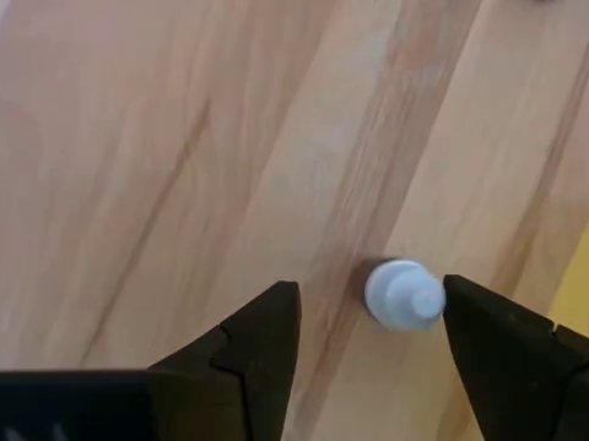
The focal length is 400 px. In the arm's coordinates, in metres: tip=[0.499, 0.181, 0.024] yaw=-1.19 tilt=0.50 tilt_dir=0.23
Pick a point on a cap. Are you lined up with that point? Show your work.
Cap: at (404, 295)
Where the gripper would land: (373, 289)
Gap right in the picture ≈ 0.003 m
Gap up in the picture ≈ -0.001 m
Picture right, in the arm's axes = (cos(yaw), sin(yaw)) = (cos(-1.19), sin(-1.19)) = (0.372, -0.928)
Picture up, in the arm's axes = (-sin(yaw), cos(yaw)) = (0.928, 0.372)
Move = gap right × picture right + gap up × picture up = 0.003 × (0.372, -0.928) + (-0.001) × (0.928, 0.372) = (0.000, -0.003) m
New position = tip + move = (0.499, 0.181) + (0.000, -0.003) = (0.499, 0.178) m
Length of the move = √(0.000² + (-0.003)²) = 0.003 m
Lined up (within 0.02 m)? 0.003 < 0.02, so yes
